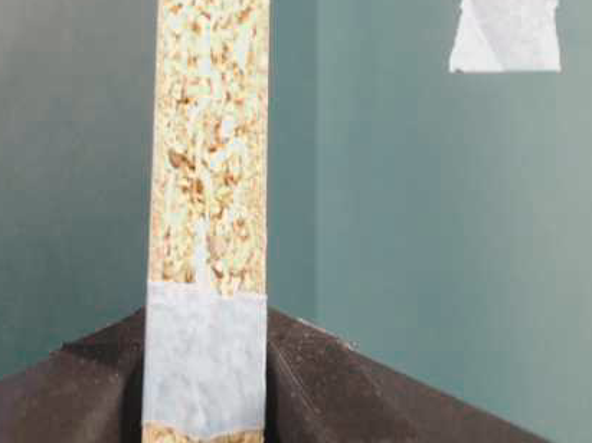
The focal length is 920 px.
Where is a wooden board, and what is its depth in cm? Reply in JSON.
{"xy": [213, 133], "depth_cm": 12.4}
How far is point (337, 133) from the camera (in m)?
0.191
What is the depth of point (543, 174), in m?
0.193
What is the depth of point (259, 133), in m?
0.124
